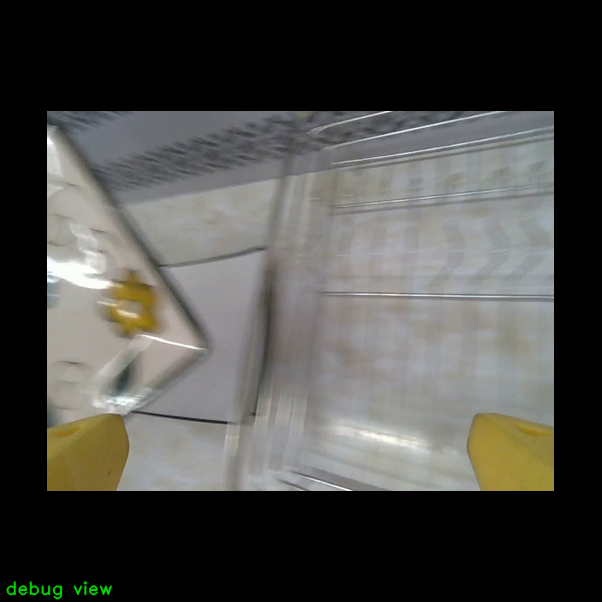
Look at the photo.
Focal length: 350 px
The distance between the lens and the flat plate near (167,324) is 23 centimeters.
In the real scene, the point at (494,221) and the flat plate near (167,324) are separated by 33 centimeters, point to point.
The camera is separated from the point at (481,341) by 33 centimeters.
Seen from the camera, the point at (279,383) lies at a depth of 42 centimeters.
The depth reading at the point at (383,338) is 38 centimeters.
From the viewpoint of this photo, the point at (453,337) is 35 centimeters away.
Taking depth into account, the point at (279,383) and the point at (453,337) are 20 centimeters apart.
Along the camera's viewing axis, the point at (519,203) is 35 centimeters out.
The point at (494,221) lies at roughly 36 centimeters from the camera.
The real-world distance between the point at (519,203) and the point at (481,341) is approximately 15 centimeters.
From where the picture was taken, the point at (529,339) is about 32 centimeters away.
